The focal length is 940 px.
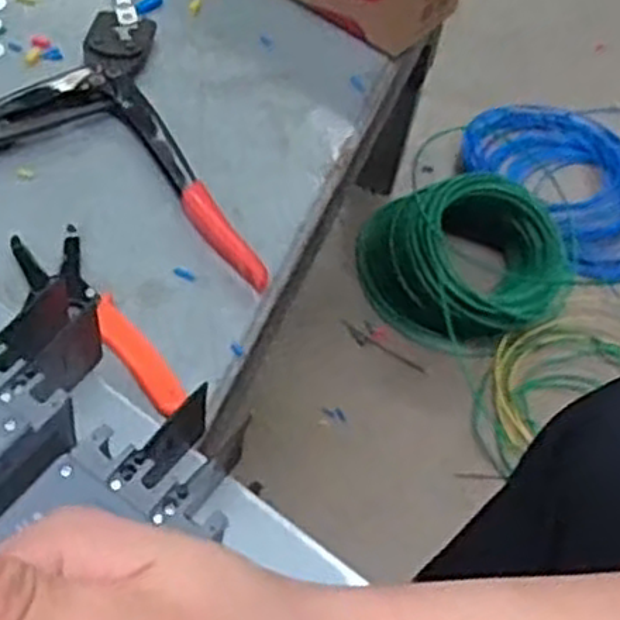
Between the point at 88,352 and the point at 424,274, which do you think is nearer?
the point at 88,352

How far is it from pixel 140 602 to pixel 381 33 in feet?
1.919

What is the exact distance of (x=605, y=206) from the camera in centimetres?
134.9

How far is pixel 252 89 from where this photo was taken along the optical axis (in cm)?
70.0

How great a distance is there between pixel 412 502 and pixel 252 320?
482 mm

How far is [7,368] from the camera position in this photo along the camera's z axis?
443 mm

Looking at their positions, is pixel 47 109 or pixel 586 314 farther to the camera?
pixel 586 314

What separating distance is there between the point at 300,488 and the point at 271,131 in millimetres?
448

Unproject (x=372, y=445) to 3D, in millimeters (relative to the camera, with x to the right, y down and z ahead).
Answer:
(67, 147, 1029)

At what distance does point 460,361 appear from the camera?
106.9 cm

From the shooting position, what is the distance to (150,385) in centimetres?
52.8

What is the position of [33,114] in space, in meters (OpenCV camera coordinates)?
(-0.192, -0.135, 0.638)

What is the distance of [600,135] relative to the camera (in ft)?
4.424

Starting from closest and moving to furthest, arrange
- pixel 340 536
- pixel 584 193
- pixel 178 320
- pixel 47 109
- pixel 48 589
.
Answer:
1. pixel 48 589
2. pixel 178 320
3. pixel 47 109
4. pixel 340 536
5. pixel 584 193

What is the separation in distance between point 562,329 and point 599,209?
25.9 centimetres

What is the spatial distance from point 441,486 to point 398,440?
2.74 inches

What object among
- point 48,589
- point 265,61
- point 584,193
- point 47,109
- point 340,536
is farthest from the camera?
point 584,193

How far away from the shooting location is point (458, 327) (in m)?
1.044

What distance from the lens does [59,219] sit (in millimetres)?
596

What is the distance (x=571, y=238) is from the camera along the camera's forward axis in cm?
118.1

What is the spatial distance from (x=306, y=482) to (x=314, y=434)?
0.060 m

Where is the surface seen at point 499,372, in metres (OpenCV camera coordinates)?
(0.212, 0.070, 1.074)
